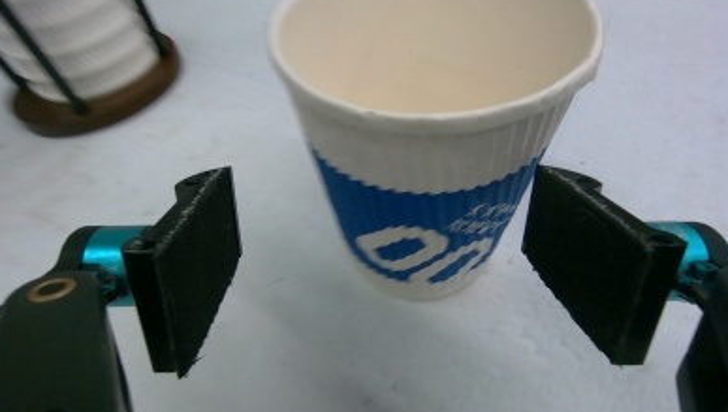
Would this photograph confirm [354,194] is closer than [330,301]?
Yes

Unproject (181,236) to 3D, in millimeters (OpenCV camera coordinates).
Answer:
(-35, 6, 76)

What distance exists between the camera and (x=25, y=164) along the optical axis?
221mm

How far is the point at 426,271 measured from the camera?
5.05 inches

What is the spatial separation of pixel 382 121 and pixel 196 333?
5.6 cm

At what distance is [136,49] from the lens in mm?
241

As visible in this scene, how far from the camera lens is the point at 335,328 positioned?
14.4 centimetres

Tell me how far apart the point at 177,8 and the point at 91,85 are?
0.478 ft

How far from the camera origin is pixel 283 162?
20.3 cm

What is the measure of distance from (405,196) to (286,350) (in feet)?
0.254

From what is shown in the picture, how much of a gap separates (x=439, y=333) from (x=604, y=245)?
7.3 cm

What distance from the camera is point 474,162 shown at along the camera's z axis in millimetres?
87

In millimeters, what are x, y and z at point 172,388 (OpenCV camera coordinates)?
(-65, 62, 135)

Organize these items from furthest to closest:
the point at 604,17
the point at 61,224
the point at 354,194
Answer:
the point at 604,17
the point at 61,224
the point at 354,194

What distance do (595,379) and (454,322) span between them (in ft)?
0.148

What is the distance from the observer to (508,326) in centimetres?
14.0

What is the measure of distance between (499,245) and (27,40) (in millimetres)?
240

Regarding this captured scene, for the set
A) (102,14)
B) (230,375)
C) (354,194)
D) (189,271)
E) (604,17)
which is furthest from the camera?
(604,17)

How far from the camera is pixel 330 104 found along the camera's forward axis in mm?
80

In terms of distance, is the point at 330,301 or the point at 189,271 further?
the point at 330,301

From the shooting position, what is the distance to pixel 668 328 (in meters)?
0.135

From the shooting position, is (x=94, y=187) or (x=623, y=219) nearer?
(x=623, y=219)

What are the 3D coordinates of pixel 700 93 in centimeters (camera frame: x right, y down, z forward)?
(16.7, -5.6, 20.9)
